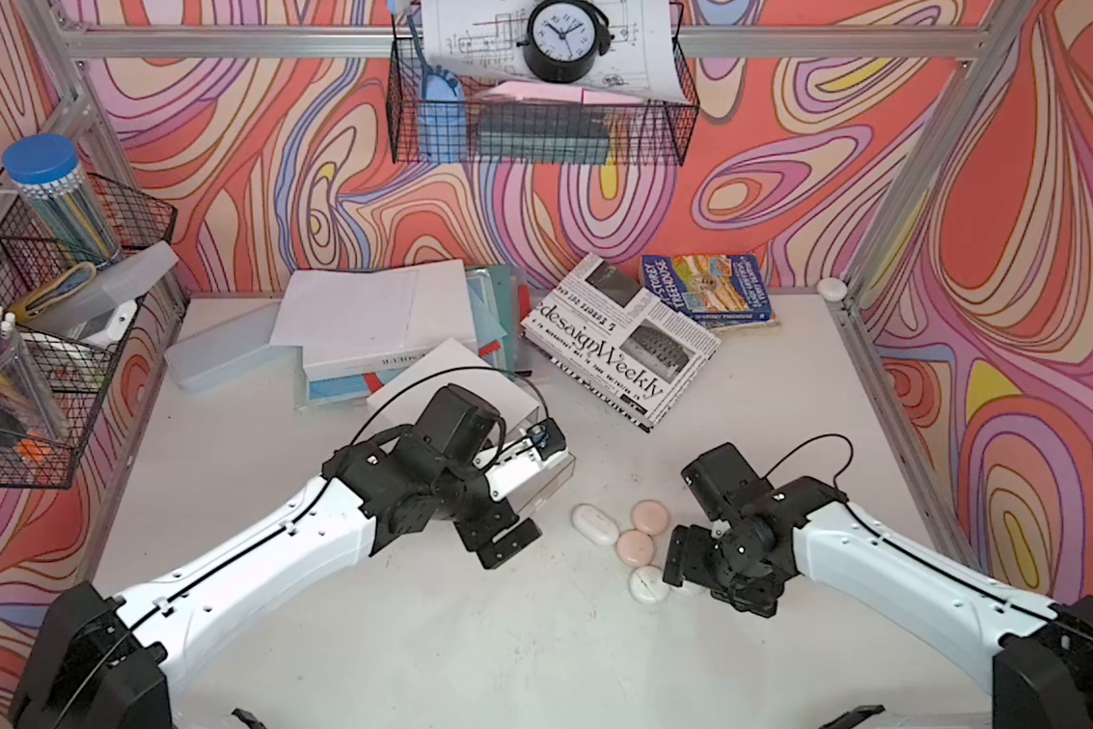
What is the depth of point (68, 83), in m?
0.938
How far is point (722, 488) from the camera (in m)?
0.709
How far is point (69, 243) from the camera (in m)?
0.766
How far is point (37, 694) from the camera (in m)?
0.438
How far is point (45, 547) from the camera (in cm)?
90.9
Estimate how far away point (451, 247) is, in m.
1.202
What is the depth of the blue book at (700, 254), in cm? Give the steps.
Opposite edges: (644, 254), (755, 253)
True span ~ 18.9 cm
Span in pixels = sqrt((755 - 644)**2 + (254 - 253)**2) = 111 px
Focal length ~ 710 px
Depth = focal length * true span / span in pixels = 710 * 18.9 / 111 = 120.9 cm
